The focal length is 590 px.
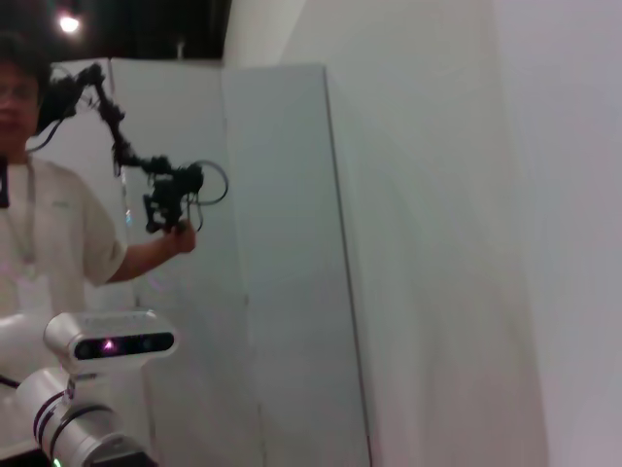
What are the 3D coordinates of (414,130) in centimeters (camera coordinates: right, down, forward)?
(23.6, -25.3, 143.0)

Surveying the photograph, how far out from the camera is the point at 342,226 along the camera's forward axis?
2091 mm

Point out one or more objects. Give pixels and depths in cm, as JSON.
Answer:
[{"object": "person", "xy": [39, 244], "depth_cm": 120.4}]

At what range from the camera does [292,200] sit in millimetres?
2086

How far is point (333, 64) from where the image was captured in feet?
6.567

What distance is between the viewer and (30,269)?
3.917 feet

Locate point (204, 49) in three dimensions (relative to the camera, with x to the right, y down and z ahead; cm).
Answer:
(-96.8, -160.1, 509.2)

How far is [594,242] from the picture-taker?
663 mm

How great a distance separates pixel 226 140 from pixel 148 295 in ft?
1.972

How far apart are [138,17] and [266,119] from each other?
11.542 feet

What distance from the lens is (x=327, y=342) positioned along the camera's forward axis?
81.28 inches

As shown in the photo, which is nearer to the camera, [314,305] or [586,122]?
[586,122]

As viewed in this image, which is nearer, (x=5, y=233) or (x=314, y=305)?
(x=5, y=233)

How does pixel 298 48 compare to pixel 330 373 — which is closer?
pixel 330 373

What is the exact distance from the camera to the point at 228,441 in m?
2.032

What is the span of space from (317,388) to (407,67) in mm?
1151

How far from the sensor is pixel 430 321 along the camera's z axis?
145.6 centimetres

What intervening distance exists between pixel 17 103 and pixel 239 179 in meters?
0.942
